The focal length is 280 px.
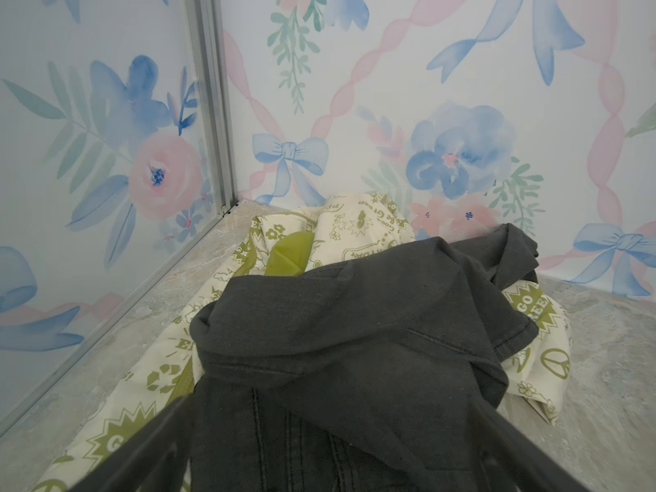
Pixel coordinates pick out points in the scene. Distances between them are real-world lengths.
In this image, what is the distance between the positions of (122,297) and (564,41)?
648mm

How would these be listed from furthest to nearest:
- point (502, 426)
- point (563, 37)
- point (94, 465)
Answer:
point (563, 37) > point (94, 465) > point (502, 426)

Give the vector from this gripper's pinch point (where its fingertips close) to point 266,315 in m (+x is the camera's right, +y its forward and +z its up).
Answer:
(-0.045, 0.110, 0.005)

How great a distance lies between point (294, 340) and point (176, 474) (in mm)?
117

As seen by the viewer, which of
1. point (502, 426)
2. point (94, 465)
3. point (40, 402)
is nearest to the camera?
point (502, 426)

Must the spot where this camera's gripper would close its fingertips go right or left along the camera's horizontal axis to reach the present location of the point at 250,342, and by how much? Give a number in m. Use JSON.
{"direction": "left", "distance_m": 0.054}

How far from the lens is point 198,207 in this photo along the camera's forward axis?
504mm

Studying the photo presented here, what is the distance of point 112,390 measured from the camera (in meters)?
0.254

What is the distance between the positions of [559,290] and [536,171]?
184 millimetres

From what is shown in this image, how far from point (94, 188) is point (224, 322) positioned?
248 mm

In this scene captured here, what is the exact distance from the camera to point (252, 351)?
19.1 cm

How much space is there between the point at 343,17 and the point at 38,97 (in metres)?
0.348

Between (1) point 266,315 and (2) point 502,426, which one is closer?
(2) point 502,426

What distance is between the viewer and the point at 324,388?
201 millimetres

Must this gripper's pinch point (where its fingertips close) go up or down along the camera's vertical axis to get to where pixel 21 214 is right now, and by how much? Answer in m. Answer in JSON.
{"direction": "up", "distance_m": 0.080}

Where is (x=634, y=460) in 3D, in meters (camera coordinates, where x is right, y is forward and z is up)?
(0.300, 0.263, -0.196)

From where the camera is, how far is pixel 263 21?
1.313 feet

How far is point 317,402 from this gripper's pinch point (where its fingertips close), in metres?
0.113

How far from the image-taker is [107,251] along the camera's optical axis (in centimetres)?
34.5

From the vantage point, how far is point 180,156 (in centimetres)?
43.5

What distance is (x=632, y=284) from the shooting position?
465 mm

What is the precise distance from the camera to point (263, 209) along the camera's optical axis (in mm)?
513

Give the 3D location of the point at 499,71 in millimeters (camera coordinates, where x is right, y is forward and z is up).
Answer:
(226, 366, 214)

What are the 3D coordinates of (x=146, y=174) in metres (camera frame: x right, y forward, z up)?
(-0.249, 0.380, 0.092)

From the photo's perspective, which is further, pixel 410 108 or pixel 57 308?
pixel 410 108

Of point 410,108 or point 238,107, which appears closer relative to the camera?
point 410,108

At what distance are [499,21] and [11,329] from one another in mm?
616
